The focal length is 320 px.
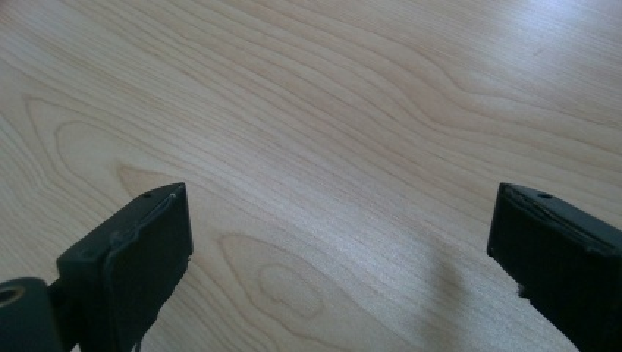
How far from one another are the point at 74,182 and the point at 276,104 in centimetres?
9.3

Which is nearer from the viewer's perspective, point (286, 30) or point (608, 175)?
point (608, 175)

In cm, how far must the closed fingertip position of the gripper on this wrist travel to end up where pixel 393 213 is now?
2.8

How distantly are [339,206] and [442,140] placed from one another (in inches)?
2.18

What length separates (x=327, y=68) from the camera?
16.2 centimetres

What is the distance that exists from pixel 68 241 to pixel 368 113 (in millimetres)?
134

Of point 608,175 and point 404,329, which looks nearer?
point 404,329

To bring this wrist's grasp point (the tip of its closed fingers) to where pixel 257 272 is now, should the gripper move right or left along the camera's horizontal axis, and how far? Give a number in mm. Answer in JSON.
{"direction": "left", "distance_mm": 28}

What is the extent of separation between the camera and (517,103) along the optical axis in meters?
0.148

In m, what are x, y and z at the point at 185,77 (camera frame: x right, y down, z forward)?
(-0.063, -0.050, 0.161)

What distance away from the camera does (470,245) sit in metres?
0.117

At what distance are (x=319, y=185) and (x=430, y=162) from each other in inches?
1.90

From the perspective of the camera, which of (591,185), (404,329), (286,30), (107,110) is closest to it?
(404,329)

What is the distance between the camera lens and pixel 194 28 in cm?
17.9

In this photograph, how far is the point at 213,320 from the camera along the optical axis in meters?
0.107

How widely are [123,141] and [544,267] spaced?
0.520 ft

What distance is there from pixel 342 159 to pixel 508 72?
0.321 ft

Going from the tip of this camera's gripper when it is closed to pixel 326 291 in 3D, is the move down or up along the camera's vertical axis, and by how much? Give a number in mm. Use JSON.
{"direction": "down", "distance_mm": 34}

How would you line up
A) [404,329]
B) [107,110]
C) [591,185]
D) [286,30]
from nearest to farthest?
[404,329], [591,185], [107,110], [286,30]

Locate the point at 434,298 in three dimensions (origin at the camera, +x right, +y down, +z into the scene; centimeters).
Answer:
(4.3, 4.2, 10.9)

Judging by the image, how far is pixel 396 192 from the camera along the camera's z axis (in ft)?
0.420

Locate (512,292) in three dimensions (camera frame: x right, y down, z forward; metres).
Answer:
(0.070, 0.040, 0.109)

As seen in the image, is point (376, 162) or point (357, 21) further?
point (357, 21)

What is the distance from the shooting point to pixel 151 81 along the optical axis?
16.0cm

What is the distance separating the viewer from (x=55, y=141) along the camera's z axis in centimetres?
14.4

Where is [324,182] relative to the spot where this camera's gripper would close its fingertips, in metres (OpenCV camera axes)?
(-0.003, -0.004, 0.018)

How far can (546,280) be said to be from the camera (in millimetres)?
70
